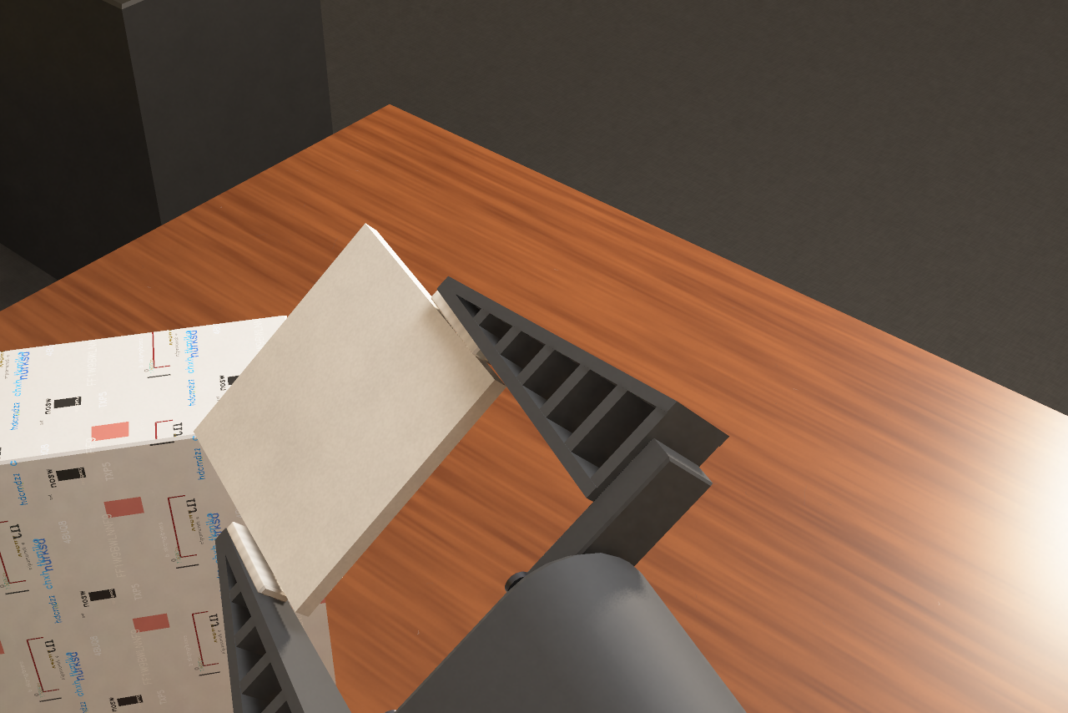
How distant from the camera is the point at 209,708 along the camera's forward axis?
521 mm

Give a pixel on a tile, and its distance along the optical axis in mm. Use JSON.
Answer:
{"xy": [344, 417], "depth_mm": 322}

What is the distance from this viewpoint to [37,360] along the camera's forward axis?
47.4 cm

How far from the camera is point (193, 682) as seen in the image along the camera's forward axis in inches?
20.13

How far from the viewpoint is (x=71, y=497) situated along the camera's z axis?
0.451 meters

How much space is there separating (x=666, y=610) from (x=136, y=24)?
1679 mm

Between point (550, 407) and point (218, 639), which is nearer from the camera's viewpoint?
point (550, 407)

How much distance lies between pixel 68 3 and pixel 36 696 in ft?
4.960

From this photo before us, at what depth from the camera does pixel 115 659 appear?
497 millimetres

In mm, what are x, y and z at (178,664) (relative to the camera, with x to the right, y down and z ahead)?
(-117, 101, 505)

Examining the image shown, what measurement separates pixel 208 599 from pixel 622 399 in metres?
0.258

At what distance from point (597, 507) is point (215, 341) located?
0.803ft

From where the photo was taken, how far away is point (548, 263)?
0.875 metres

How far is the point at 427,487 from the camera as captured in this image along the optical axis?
732 mm

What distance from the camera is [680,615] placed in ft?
2.196

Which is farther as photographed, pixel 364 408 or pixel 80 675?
pixel 80 675

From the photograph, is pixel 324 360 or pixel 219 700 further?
pixel 219 700

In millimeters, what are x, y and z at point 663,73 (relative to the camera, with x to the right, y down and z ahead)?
(232, -506, 2756)
